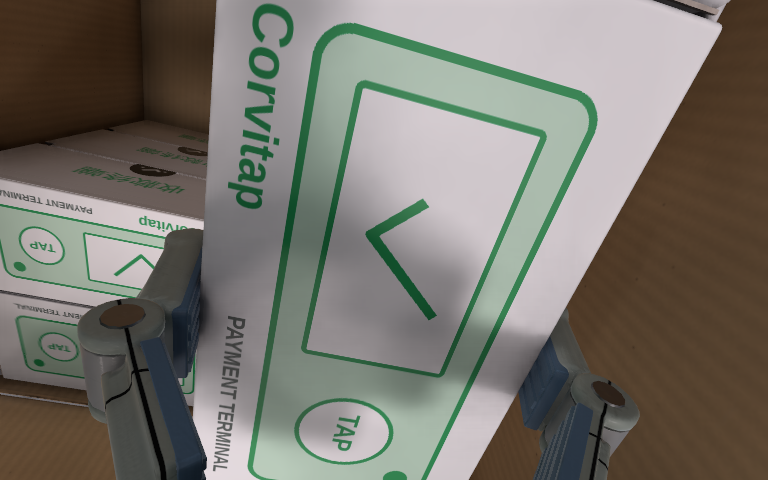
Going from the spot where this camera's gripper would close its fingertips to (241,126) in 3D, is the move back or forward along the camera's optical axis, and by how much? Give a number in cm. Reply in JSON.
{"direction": "back", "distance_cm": 4.8}

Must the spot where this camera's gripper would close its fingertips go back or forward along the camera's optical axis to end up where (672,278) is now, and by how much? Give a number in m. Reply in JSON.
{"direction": "forward", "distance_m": 0.021}

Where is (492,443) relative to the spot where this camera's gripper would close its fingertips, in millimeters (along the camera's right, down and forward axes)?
(81, 125, 132)

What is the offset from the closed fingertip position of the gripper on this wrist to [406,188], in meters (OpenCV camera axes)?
(0.009, -0.031, -0.042)

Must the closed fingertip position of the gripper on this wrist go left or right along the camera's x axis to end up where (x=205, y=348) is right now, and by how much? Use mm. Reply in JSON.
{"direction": "left", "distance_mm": 47}

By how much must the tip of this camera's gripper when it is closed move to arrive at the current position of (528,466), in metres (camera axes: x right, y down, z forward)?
(0.088, 0.113, 0.086)

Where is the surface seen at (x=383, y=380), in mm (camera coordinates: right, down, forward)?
(0, 42, 109)

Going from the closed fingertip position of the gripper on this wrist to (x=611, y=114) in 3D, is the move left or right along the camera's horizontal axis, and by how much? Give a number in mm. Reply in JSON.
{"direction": "right", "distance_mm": 53}

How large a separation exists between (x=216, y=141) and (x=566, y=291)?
0.094 metres

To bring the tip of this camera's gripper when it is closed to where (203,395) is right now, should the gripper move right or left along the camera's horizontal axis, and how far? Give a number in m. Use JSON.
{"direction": "left", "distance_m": 0.051}

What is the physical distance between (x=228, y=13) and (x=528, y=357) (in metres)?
0.112

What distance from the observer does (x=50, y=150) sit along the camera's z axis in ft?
1.023

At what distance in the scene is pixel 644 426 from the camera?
0.473ft

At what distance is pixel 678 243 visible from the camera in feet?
0.482

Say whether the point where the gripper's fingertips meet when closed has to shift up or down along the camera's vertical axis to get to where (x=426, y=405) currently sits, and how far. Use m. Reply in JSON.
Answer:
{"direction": "down", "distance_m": 0.033}

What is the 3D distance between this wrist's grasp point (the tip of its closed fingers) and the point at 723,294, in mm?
122

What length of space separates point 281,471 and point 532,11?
151 millimetres

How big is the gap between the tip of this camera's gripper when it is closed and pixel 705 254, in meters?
0.125

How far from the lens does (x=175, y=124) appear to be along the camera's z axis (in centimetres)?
47.9

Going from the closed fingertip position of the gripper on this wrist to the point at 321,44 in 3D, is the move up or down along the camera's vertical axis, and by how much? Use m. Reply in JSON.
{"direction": "up", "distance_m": 0.058}
